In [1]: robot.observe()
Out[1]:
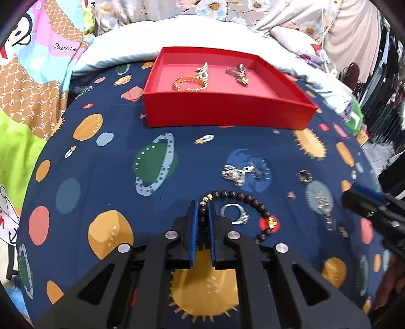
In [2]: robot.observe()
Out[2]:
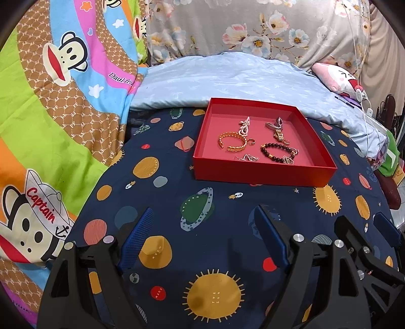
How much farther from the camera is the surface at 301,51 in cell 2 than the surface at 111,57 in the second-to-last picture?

47.5 cm

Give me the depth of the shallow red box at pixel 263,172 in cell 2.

approx. 21.8 cm

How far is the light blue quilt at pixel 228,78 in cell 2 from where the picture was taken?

approx. 56.4 cm

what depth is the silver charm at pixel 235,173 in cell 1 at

approx. 15.8 cm

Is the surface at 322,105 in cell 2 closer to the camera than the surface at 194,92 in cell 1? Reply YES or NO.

NO

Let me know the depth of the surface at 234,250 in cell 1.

approx. 7.1 cm

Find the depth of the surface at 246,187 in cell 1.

approx. 15.1 cm

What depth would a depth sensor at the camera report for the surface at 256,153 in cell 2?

approx. 29.4 cm

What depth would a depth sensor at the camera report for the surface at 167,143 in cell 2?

approx. 33.2 cm

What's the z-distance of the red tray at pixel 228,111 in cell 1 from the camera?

approx. 17.5 cm

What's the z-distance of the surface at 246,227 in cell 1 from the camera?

approx. 12.8 cm

